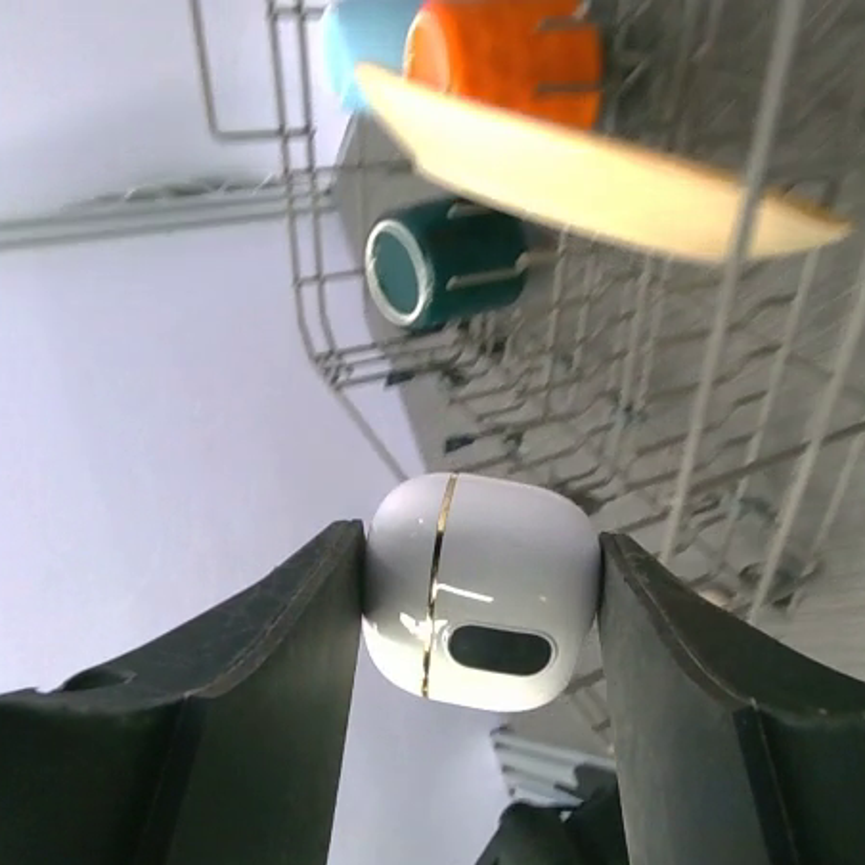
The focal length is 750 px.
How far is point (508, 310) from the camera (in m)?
0.601
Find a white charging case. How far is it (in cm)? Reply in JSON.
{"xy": [483, 617], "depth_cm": 13.0}
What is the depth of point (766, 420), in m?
0.414
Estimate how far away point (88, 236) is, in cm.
86.7
